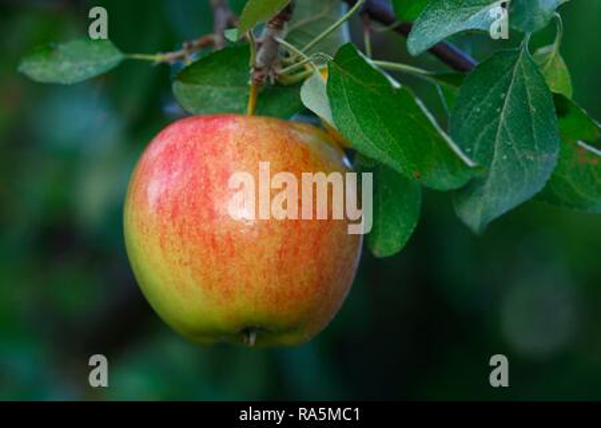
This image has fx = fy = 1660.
A gripper closing on the green leaf @ (504, 135) needs an opening of about 3.3 centimetres.
Measured across, the apple @ (229, 249) comes to 7.9 centimetres.
